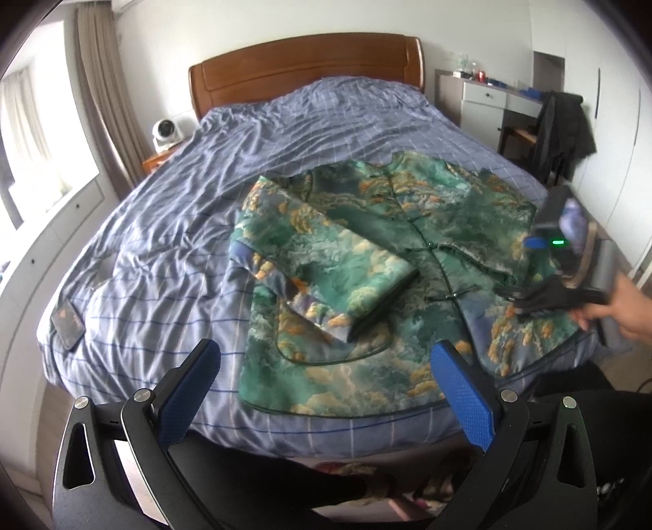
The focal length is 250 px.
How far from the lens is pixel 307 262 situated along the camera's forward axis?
0.35 m

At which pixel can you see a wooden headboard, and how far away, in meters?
[306,69], 1.396 meters

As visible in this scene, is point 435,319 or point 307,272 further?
point 307,272

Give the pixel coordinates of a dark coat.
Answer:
(562, 126)

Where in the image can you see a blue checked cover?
[171,253]

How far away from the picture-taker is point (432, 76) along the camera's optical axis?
150.9cm

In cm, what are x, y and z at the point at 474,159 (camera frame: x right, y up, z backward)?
(48.2, 35.6, -65.0)

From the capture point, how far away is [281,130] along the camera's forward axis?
107.5 centimetres

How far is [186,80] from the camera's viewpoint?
1.40 m

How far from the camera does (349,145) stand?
0.79 meters

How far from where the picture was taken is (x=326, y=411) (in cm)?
23.5

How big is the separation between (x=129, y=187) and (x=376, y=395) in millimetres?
2412

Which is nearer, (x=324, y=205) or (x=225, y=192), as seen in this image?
(x=324, y=205)

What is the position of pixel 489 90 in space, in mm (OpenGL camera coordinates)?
(1192, 1298, -1169)

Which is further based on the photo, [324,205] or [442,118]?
[442,118]

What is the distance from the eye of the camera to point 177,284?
399mm

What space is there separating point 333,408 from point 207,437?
18.9 centimetres

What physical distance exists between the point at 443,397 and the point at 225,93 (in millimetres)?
2117

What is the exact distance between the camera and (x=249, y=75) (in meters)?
1.39

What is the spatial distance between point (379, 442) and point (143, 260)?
0.56 metres
